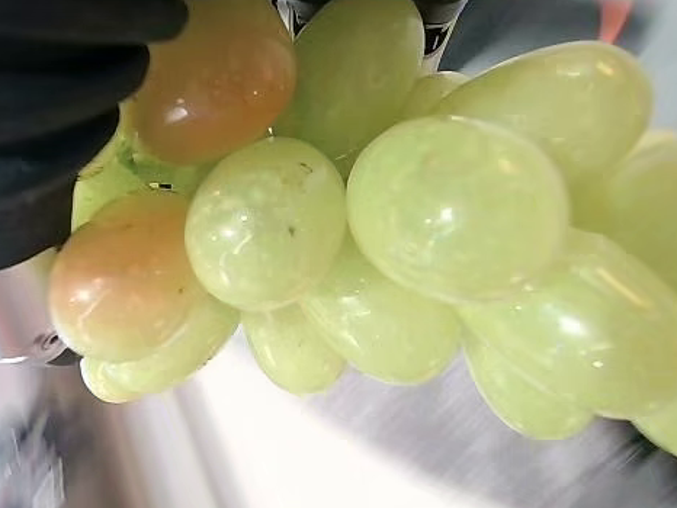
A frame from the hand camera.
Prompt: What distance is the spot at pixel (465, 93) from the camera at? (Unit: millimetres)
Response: 82

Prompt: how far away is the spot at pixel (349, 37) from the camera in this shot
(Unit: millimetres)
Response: 85

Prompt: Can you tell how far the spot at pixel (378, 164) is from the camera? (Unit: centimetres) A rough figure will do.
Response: 7

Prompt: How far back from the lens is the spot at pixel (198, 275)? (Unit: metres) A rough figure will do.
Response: 0.07

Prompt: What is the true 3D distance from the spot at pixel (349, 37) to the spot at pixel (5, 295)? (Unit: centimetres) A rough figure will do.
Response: 8

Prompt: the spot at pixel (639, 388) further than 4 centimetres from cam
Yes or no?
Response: Yes

